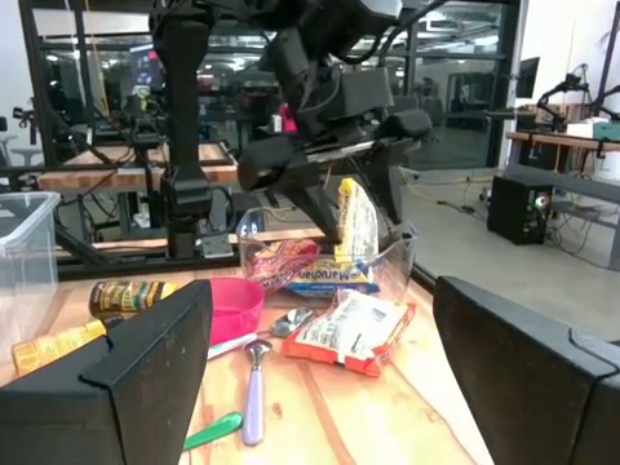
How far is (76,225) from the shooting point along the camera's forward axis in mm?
1656

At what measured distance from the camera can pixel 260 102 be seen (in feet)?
15.448

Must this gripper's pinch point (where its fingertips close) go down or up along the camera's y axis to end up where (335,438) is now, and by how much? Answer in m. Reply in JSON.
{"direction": "down", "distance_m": 0.167}

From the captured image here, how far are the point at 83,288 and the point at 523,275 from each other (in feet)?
10.008

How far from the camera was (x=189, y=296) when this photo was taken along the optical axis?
9.1 cm

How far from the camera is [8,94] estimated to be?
3.096 m

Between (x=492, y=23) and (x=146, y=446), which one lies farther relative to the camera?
(x=492, y=23)

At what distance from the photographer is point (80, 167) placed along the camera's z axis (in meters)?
1.711

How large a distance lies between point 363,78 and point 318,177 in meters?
0.090

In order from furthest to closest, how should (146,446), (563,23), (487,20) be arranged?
(487,20) → (563,23) → (146,446)

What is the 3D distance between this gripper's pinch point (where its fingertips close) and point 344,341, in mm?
370

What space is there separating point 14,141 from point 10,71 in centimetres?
111.4

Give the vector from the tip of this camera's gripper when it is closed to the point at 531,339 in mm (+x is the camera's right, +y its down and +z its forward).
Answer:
(31, 0, -38)

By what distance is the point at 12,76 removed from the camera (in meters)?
3.071

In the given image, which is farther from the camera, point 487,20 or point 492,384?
point 487,20

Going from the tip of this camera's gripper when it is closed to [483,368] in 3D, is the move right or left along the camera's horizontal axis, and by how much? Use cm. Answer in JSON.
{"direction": "right", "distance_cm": 2.8}

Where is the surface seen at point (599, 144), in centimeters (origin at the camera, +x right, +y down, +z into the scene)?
(190.5, -58.3, 278.8)

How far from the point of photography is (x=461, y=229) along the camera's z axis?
13.273 ft

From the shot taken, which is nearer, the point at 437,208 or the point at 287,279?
the point at 287,279

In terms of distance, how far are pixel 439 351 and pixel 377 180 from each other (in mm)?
234

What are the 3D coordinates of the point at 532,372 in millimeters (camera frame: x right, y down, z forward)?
(37, 23, 71)

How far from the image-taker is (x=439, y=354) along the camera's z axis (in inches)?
19.88

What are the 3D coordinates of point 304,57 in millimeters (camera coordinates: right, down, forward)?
(-6, -165, 392)

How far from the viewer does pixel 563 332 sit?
75 millimetres

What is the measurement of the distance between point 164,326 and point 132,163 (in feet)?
6.135

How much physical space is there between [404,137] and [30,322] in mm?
504

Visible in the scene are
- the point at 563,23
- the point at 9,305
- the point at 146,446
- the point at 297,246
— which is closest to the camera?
the point at 146,446
